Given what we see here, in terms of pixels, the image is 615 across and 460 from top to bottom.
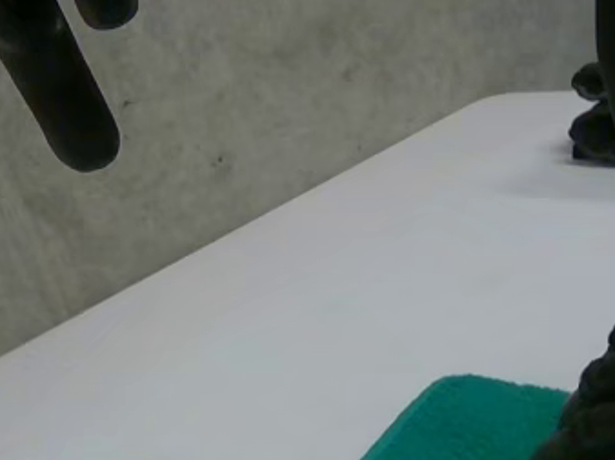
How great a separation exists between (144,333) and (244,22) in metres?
0.356

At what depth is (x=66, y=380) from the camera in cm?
56.2

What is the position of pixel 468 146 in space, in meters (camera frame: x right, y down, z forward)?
(0.183, -0.095, 0.810)

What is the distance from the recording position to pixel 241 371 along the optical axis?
49.4 centimetres

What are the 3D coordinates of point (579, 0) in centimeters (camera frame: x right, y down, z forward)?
(43.2, -36.4, 112.5)

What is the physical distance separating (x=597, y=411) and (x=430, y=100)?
2.472ft

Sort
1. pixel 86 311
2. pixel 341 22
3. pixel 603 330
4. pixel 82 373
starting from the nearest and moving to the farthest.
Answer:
pixel 603 330, pixel 82 373, pixel 86 311, pixel 341 22

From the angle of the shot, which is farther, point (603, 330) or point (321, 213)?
point (321, 213)

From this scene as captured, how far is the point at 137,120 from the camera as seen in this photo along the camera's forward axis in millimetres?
705

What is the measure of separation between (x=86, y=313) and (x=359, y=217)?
279mm

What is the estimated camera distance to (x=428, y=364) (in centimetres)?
43.4

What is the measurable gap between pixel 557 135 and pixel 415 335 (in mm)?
381

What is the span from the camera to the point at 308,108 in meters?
0.830

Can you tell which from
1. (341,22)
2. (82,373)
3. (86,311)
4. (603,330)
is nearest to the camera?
(603,330)

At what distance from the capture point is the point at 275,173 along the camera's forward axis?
0.812 meters

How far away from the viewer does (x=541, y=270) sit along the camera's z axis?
49.9 cm

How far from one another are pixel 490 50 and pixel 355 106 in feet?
0.869

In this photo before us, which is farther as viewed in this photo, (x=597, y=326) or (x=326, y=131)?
(x=326, y=131)

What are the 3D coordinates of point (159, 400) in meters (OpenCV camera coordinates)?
(-0.101, 0.117, 0.490)

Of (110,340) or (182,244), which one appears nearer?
(110,340)

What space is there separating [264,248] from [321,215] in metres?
0.075

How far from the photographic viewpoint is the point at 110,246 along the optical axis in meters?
0.704

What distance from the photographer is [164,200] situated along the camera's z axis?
733 millimetres
